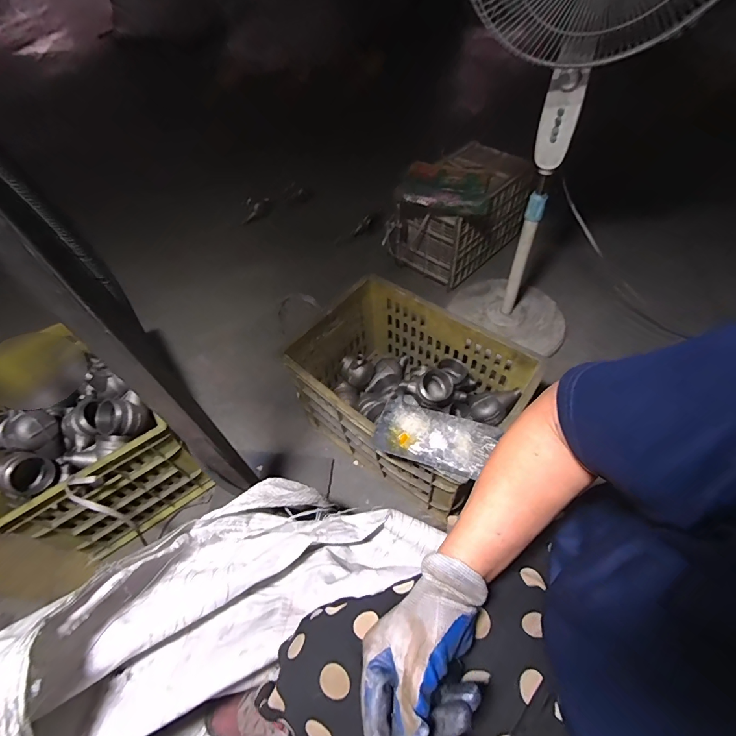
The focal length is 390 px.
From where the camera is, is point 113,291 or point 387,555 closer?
point 113,291

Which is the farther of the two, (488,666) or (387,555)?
(387,555)

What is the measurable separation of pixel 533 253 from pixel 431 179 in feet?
1.682

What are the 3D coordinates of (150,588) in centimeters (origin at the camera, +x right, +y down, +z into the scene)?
(-33.0, 33.6, 58.9)

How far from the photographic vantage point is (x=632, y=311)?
127.0cm

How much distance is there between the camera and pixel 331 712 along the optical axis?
331mm

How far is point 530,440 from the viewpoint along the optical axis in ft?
1.123

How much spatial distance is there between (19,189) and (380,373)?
35.62 inches

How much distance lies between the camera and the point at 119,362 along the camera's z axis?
0.444 m

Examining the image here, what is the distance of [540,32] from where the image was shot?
62.2cm

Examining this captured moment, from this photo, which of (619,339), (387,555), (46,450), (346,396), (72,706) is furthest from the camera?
(619,339)

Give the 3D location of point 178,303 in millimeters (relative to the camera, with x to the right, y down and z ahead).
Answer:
(-736, -250, 1502)

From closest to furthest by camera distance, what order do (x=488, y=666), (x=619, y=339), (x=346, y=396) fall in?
(x=488, y=666), (x=346, y=396), (x=619, y=339)

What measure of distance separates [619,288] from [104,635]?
1415 mm

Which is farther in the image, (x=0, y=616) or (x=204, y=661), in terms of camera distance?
(x=0, y=616)

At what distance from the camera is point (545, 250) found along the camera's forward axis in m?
1.499

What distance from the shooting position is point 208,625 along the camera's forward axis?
596mm

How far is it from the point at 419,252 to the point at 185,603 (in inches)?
49.36

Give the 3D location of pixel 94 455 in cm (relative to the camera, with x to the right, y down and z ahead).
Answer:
(-57.0, 18.2, 80.8)

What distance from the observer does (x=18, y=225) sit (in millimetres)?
301

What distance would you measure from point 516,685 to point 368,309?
35.70 inches

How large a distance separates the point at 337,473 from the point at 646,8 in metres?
1.057

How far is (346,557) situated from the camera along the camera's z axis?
71.8 cm
